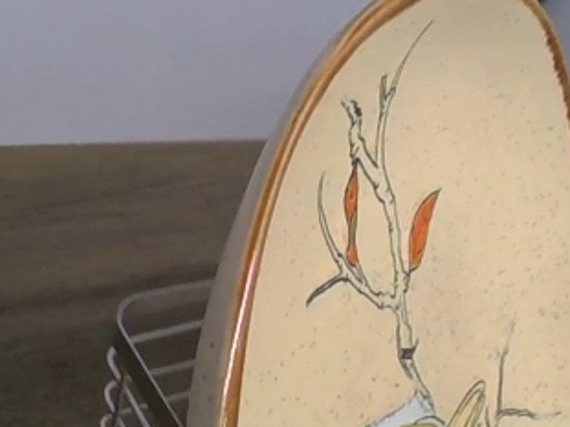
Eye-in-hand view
**What's the distance from my viewpoint to point 543,255? In cm, please.**
20.3 centimetres

**I need the actual distance from point 39,316 to point 92,136, not the on-screen one. In cm, please.**
23.1 centimetres

**In this image, which is closer: point 371,262 or point 39,316?**
point 371,262

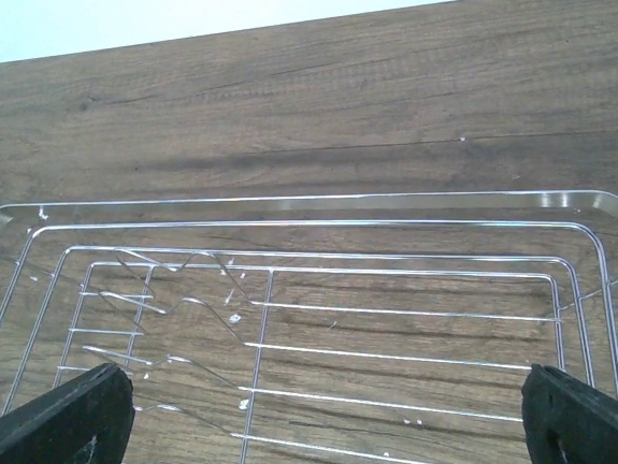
**What's the distance from my viewpoint to the wooden worktop @ 302,100? In cm, please.**
41.5 centimetres

**I need the actual distance from the wooden worktop @ 302,100 to point 117,26, not the on-screen one. In cm, please.**
26.6 centimetres

**In this image, which is closer: point 529,231 or point 117,26?**
point 529,231

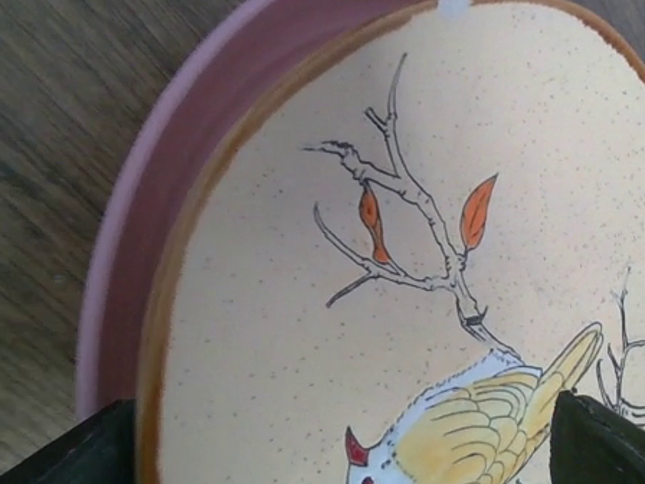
**What's the distance from my viewpoint to point 608,55? In cm, please.**
14.7 centimetres

**I need the actual distance from point 2,94 to point 529,228, not the on-screen one. In cm, please.**
12.9 centimetres

**In this image, which is closer: point 68,258 or point 514,223?**
point 68,258

